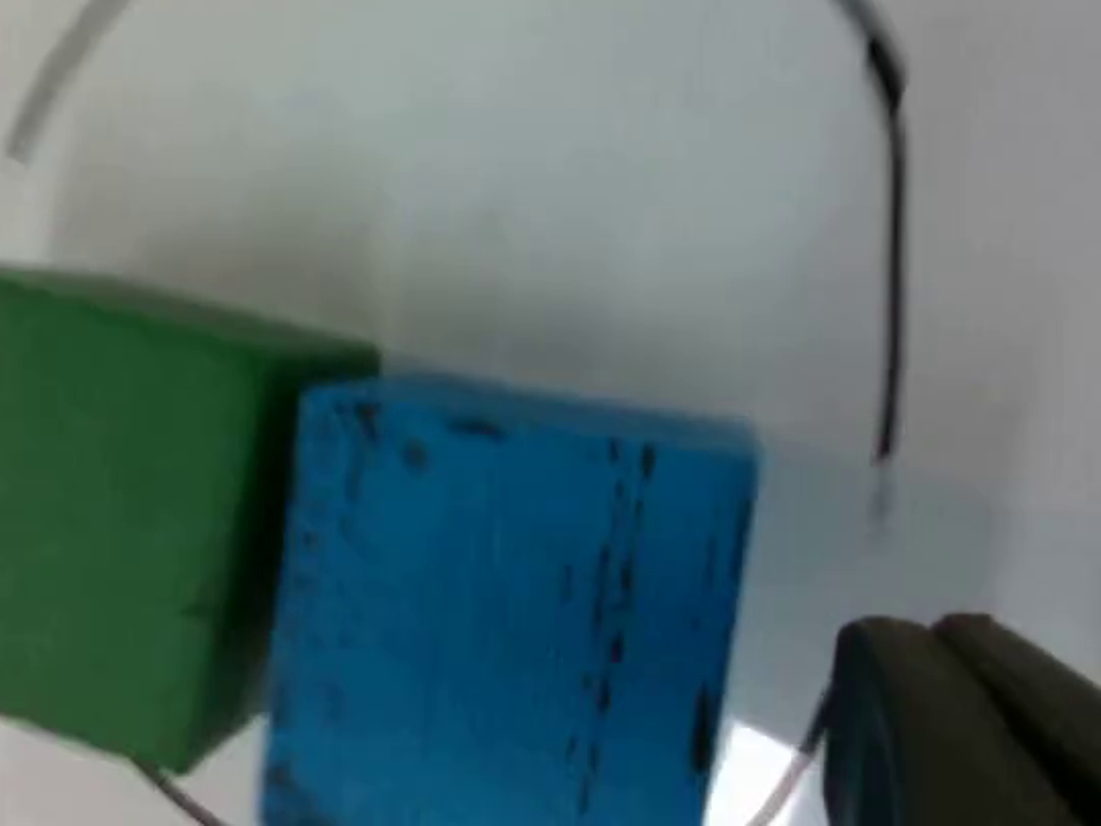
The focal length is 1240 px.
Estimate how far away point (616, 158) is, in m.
0.18
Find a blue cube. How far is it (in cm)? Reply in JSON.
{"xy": [514, 570], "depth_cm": 14.0}
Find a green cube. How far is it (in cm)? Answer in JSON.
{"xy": [70, 510], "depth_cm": 15.1}
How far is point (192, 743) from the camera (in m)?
0.15
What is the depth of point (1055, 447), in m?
0.17
